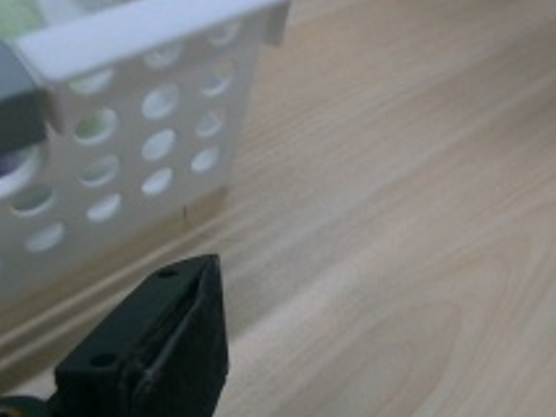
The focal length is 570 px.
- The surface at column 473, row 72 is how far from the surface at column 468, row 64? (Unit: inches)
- around 0.2 in
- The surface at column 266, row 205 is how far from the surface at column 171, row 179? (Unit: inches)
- around 1.4 in
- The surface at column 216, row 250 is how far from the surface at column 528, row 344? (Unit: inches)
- around 4.0 in
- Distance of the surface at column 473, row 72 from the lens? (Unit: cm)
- around 24.5 cm
